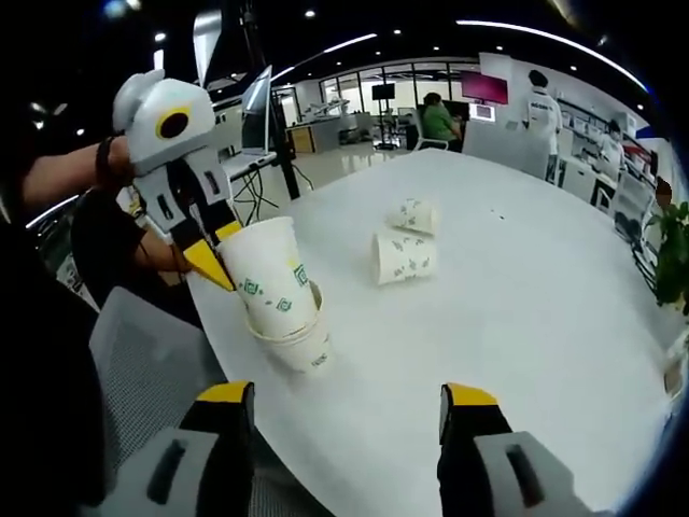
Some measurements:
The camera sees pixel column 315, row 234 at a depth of 18 inches.
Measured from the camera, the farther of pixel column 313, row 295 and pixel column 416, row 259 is pixel column 416, row 259.
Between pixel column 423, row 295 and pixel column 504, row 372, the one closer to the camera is pixel column 504, row 372.
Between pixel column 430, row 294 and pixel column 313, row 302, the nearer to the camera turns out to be pixel column 313, row 302.
